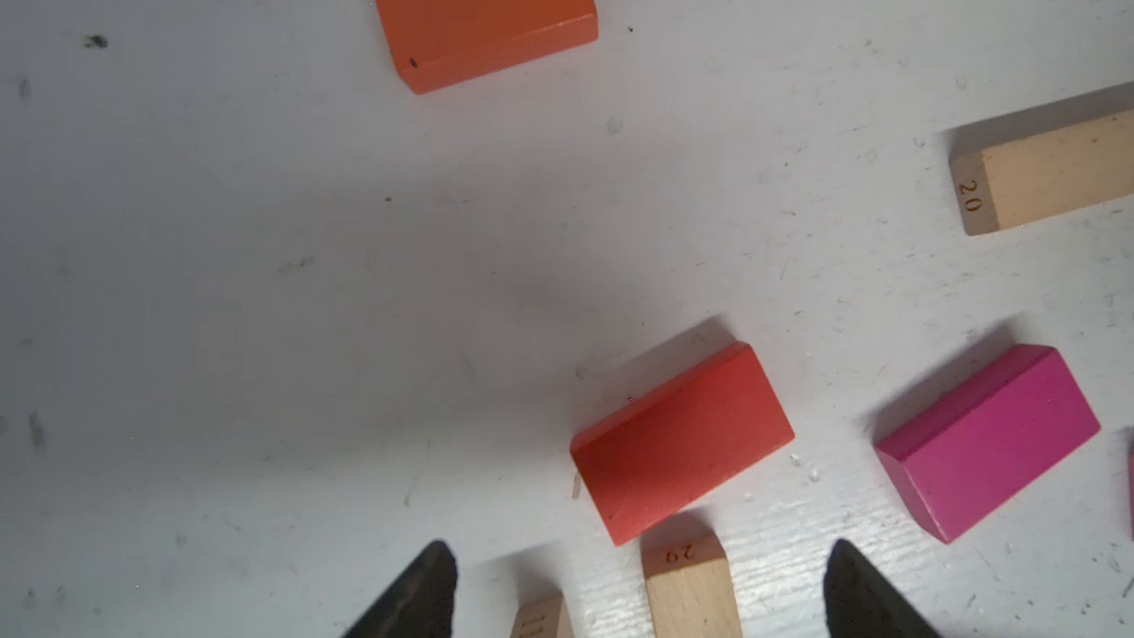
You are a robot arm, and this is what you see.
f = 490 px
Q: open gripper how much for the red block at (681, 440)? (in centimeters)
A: 3.2 centimeters
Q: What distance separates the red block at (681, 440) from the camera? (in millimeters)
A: 143 millimeters
